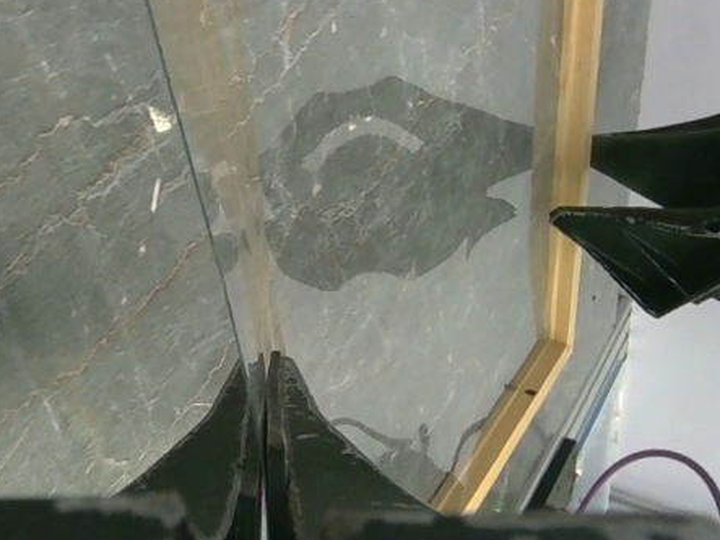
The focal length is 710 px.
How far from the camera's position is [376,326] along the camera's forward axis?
0.276 m

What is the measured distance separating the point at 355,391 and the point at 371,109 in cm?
10.6

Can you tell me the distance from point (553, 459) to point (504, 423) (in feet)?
0.575

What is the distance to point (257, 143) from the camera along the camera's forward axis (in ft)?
0.634

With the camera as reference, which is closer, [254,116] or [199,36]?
[199,36]

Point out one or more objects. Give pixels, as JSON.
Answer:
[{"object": "clear pane", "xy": [390, 51]}]

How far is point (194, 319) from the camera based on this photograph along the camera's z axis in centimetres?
18.4

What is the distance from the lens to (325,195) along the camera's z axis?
22.8 centimetres

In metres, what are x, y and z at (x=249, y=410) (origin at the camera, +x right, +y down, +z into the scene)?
(-0.017, 0.022, 0.106)

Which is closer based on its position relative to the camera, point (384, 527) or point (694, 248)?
point (384, 527)

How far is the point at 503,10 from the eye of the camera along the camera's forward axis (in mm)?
323

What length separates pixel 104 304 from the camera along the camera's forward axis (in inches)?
6.14

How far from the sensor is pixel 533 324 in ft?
1.542

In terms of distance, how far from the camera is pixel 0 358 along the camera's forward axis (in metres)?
0.135

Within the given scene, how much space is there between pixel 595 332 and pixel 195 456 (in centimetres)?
58.9

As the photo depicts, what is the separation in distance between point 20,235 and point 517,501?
0.448 metres

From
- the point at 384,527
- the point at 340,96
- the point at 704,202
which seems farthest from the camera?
the point at 704,202

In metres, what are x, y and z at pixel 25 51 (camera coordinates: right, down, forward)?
(-0.063, -0.042, 0.127)
